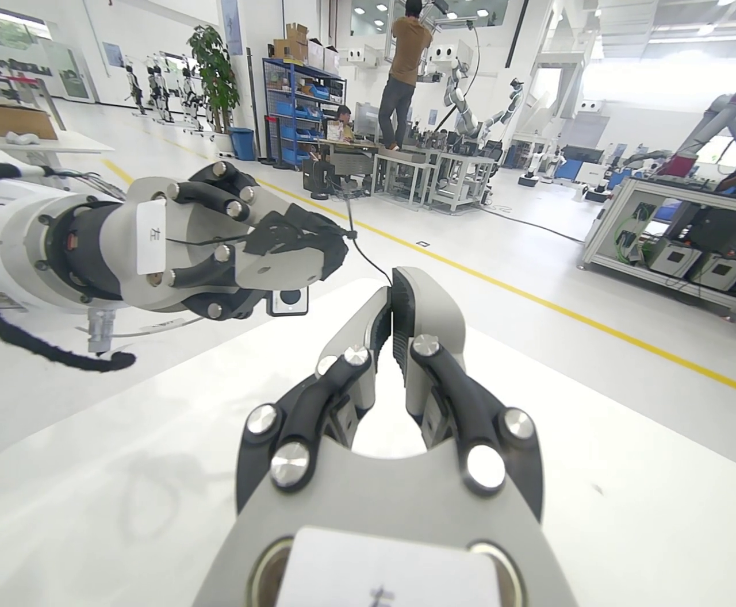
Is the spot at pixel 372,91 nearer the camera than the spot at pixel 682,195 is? no
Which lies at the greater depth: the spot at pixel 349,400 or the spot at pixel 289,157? the spot at pixel 289,157
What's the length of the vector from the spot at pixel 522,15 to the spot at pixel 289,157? 5.19 m
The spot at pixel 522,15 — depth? 4.88 m
